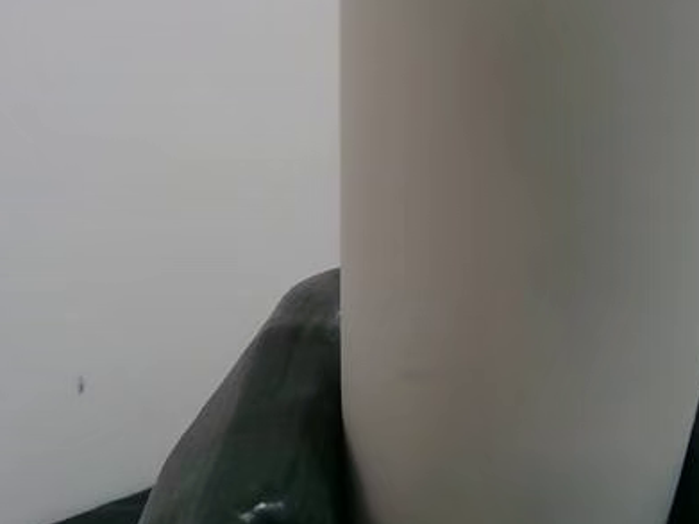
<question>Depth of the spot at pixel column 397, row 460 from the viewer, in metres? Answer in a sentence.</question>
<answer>From where the picture was taken, the spot at pixel column 397, row 460 is about 0.060m away.</answer>
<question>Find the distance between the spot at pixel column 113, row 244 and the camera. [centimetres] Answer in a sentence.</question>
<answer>The camera is separated from the spot at pixel column 113, row 244 by 58.4cm.</answer>
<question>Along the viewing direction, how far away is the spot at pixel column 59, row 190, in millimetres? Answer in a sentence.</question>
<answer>The distance from the camera to the spot at pixel column 59, row 190 is 543mm.</answer>
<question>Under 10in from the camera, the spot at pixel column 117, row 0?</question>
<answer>No</answer>
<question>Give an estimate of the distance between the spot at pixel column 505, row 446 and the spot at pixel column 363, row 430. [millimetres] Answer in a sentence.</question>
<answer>Going straight from the spot at pixel column 505, row 446 to the spot at pixel column 363, row 430 covers 12mm.</answer>
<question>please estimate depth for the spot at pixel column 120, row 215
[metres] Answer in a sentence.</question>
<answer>The z-distance from the camera to the spot at pixel column 120, row 215 is 0.584m.</answer>
